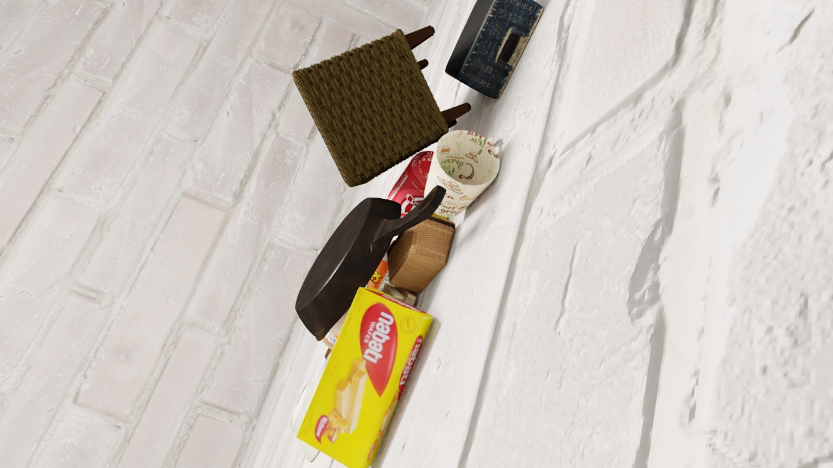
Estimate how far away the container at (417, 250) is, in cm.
81.4
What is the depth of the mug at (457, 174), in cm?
76.3
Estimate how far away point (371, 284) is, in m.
1.027
